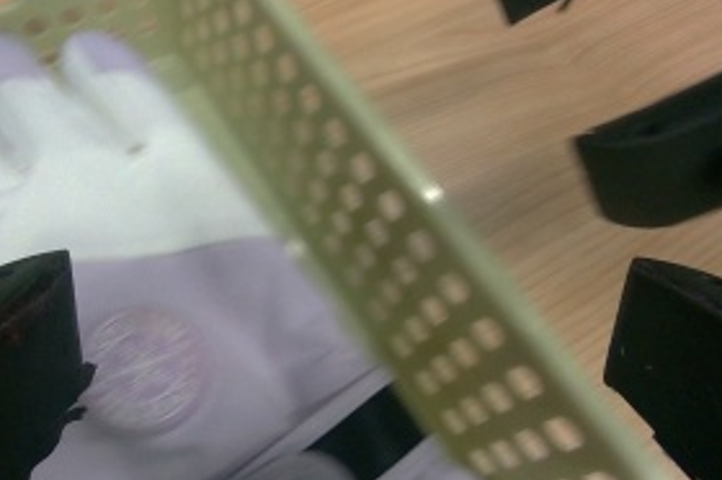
Which has the larger distance to the camera, the round badge or the glove?
Answer: glove
Can the hand, opened 6cm, get around the round badge? Answer yes or no.
Answer: yes
How far is the round badge near (140, 396) located from the basket near (498, 393), in cm? Leave out the unit.
Answer: 9.6
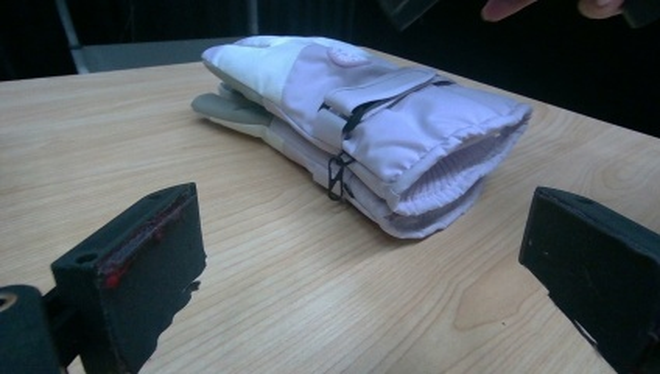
Can the hand, opened 21cm, get around the glove near (411, 134)? Answer yes or no.
Answer: yes
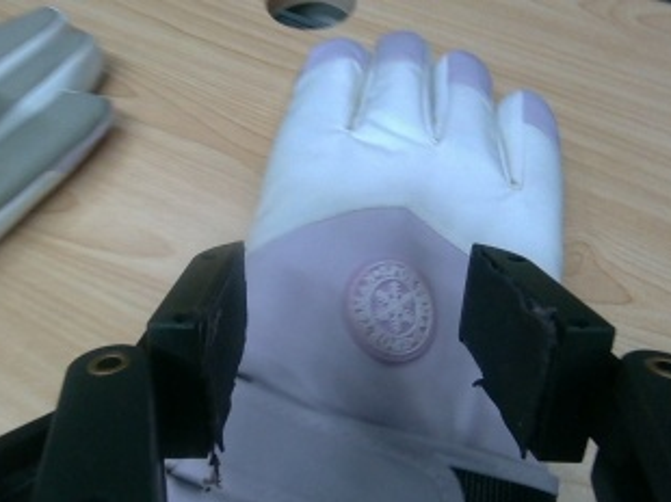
Can the hand, opened 4cm, get around the round snowflake logo? Answer yes or no.
Answer: yes
